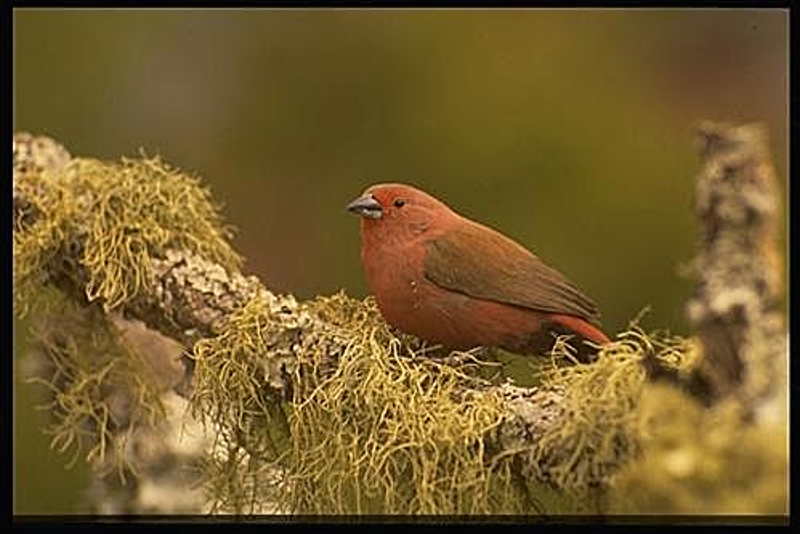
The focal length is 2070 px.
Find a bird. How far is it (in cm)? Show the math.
Pixel: (465, 279)
Endpoints: (347, 209), (597, 347)
Size in the image = √((597 − 347)² + (347 − 209)²) = 286 px
True size ≈ 10.0 cm
Distance from the camera = focal length × true size / size in the image = 2070 × 10.0 / 286 = 72.4 cm
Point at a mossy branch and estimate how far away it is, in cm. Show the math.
Pixel: (321, 364)
Endpoints: (20, 249), (719, 454)
Size in the image = √((719 − 20)² + (454 − 249)²) = 728 px
True size ≈ 25.0 cm
Distance from the camera = focal length × true size / size in the image = 2070 × 25.0 / 728 = 71.1 cm
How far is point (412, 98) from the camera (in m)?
1.067
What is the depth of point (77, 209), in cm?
79.9
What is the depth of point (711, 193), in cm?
58.8
